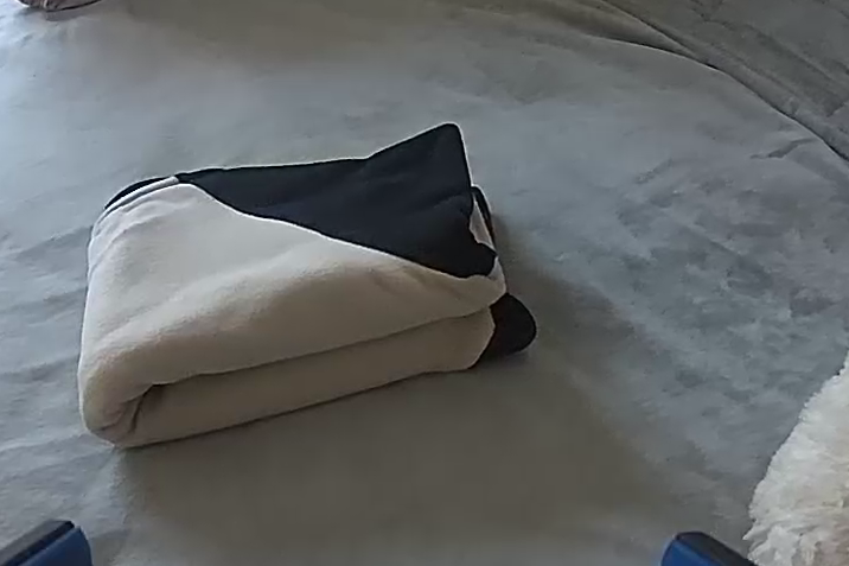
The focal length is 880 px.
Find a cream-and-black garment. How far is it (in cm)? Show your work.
Position in the image: (240, 291)
Opposite edges: (81, 329), (491, 229)
Span in pixels = sqrt((491 - 81)^2 + (329 - 229)^2) = 422 px
Real span: about 18.2 cm
Depth = focal length * real span / span in pixels = 880 * 18.2 / 422 = 38.0 cm
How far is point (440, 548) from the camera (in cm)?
31.4
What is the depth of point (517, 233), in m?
0.442
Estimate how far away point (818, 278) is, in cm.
37.7
